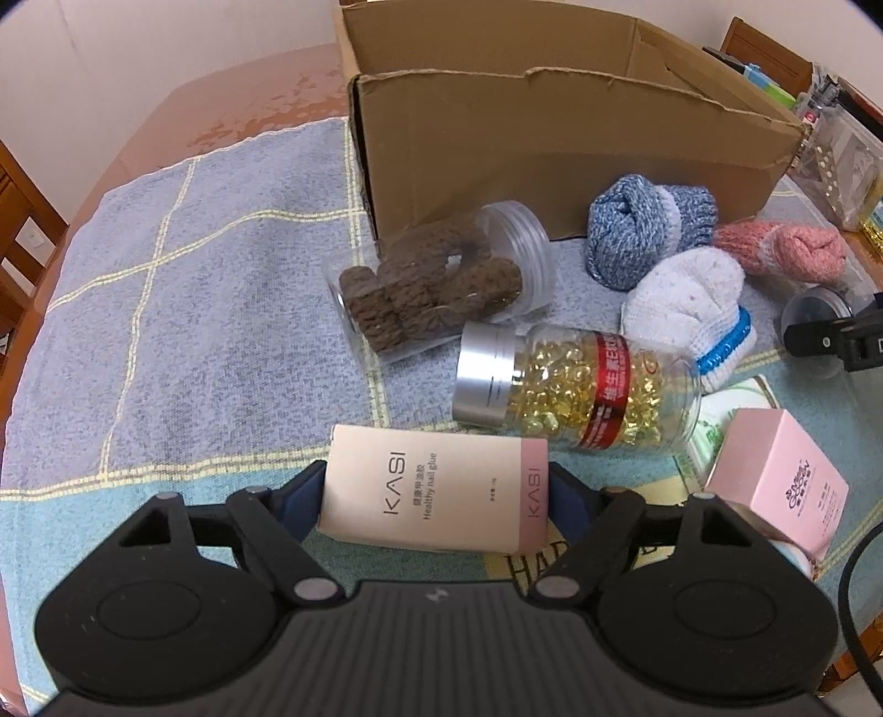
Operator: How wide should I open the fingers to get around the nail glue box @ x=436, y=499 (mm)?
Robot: The nail glue box @ x=436, y=499: about 39 mm.
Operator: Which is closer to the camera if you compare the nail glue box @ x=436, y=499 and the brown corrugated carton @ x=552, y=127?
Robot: It looks like the nail glue box is nearer.
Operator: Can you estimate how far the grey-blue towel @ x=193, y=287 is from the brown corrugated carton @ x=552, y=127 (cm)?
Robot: I'd say 21.0 cm.
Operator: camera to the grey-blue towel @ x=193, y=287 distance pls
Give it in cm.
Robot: 20.9 cm.
